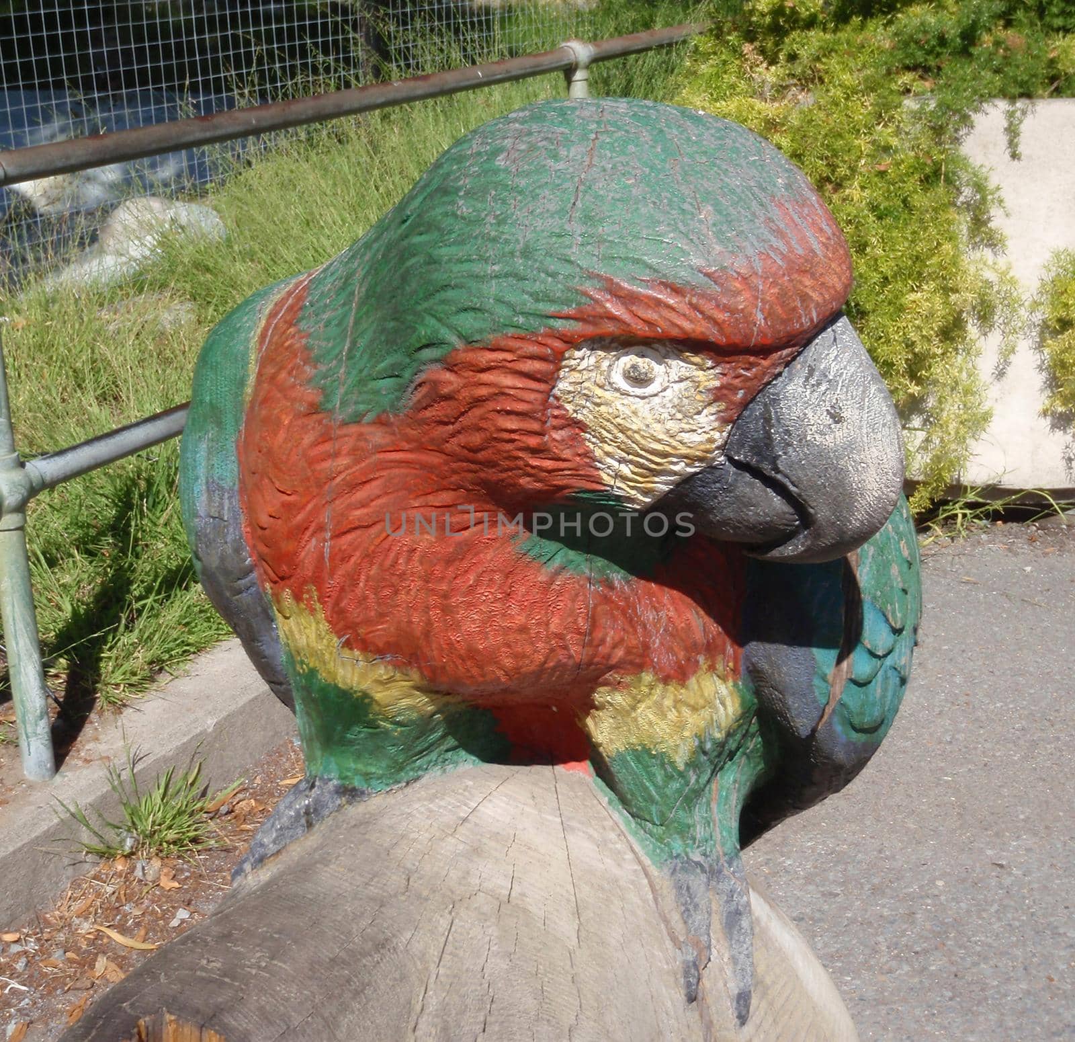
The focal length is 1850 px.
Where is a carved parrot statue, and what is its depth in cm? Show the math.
Position in the image: (574, 493)
Edges: (419, 183), (748, 1009)
Span in pixels = √((748 − 419)² + (1009 − 183)²) = 889 px
True span ≈ 83.1 cm
Depth = focal length × true span / span in pixels = 1850 × 83.1 / 889 = 172.9 cm
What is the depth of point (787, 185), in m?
1.568
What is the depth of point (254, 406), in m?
1.801
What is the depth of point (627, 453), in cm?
159.2
